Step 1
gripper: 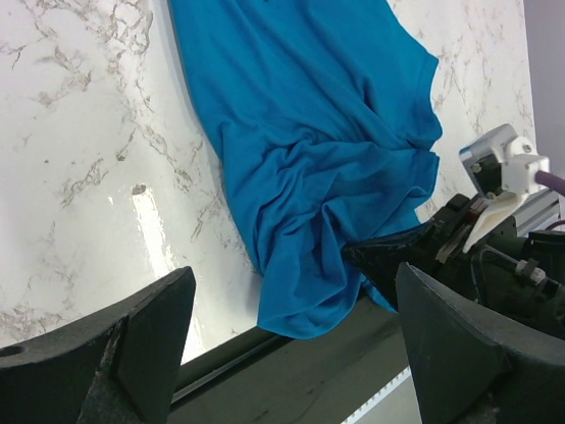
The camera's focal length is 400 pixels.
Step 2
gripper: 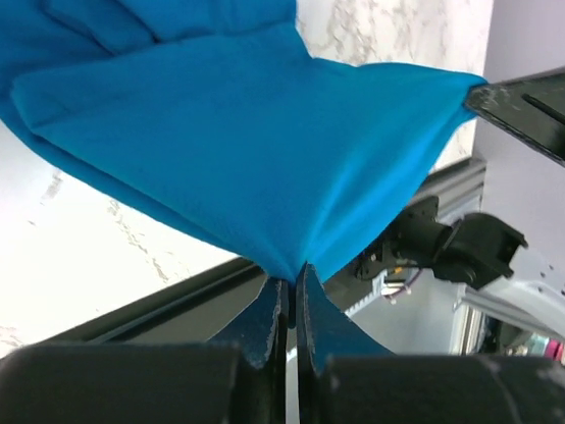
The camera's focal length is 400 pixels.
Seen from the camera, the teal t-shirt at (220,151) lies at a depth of 0.206 m.
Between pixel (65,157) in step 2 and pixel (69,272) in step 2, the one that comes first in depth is pixel (65,157) in step 2.
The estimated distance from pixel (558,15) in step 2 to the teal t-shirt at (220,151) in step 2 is 0.662 m.
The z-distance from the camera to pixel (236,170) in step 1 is 0.318 m.
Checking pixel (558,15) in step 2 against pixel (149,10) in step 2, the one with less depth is pixel (149,10) in step 2.
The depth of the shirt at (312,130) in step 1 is 0.371 m.
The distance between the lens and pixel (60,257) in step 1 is 0.261 m.
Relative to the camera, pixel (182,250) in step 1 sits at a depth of 0.310 m.
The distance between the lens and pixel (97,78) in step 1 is 0.273 m.
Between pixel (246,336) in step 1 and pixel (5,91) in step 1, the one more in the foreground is pixel (5,91) in step 1.
